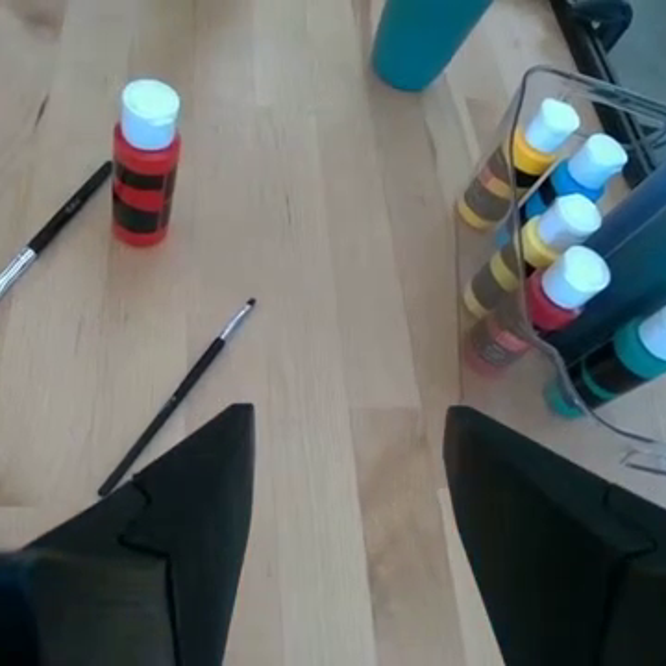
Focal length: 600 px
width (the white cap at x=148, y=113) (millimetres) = 26
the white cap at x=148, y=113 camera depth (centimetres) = 28
